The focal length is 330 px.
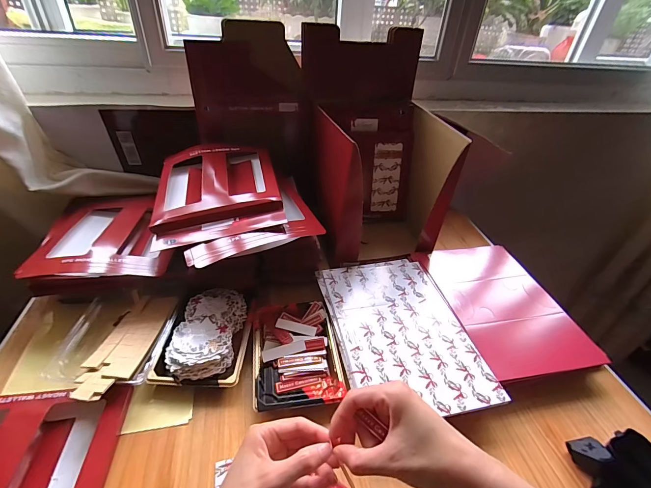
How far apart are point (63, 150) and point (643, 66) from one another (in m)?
1.426

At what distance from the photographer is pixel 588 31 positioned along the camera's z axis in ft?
2.825

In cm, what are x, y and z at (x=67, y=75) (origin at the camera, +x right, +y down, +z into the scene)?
(-49.7, -32.4, 64.4)

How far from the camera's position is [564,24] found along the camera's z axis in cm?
119.1

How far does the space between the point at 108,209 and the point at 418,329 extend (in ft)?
1.950

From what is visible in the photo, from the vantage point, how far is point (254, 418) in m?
0.402

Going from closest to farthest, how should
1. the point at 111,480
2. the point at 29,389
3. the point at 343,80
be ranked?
the point at 111,480 < the point at 29,389 < the point at 343,80

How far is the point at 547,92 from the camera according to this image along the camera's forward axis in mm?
848

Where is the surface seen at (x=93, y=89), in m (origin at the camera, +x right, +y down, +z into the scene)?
(-0.466, -0.310, 0.671)

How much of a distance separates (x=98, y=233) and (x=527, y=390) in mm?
684

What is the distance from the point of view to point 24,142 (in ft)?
1.875

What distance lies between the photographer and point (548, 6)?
1.082 metres

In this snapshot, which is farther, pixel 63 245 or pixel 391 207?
pixel 391 207

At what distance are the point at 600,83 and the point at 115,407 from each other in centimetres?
121.2

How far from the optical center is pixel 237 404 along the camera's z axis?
0.414 meters

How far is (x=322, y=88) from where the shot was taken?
64.8 centimetres

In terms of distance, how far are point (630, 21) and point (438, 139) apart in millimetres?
1214

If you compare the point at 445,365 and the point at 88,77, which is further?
the point at 88,77

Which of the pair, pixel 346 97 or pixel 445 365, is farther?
pixel 346 97

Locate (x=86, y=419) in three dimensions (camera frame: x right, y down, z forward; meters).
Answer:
(-0.278, 0.204, 0.387)

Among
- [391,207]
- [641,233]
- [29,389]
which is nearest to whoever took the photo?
[29,389]

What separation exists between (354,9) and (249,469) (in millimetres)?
831

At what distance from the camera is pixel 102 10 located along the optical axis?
3.265 ft
